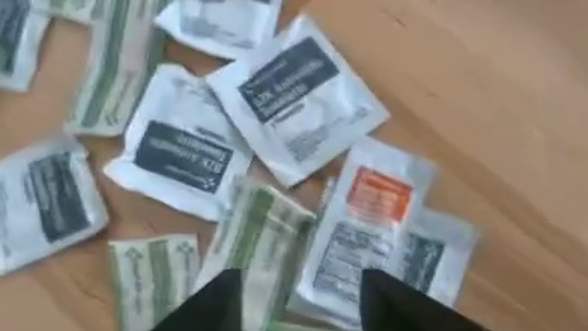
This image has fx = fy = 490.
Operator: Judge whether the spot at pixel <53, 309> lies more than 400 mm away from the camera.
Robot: no
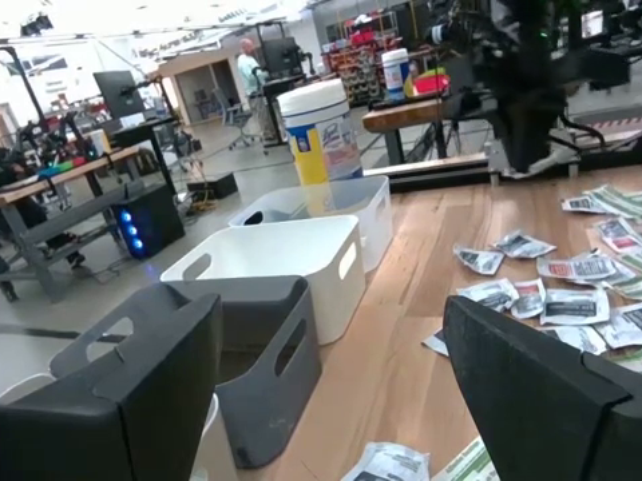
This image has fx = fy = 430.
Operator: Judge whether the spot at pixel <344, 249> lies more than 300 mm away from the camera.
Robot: yes
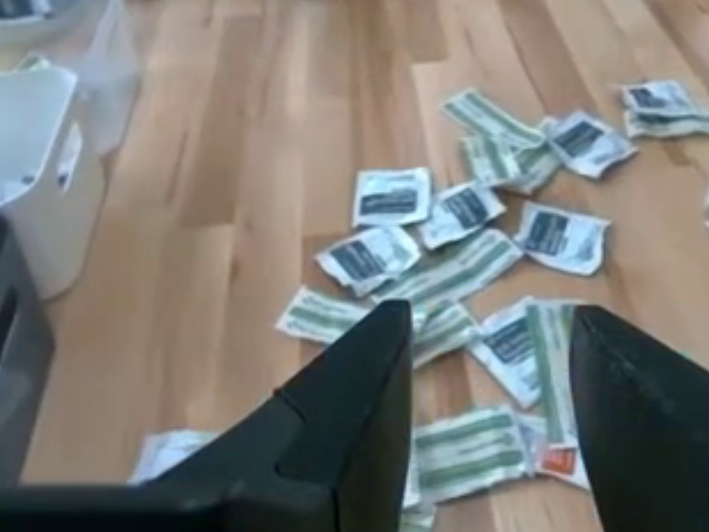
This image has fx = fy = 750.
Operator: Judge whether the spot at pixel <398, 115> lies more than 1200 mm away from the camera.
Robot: no
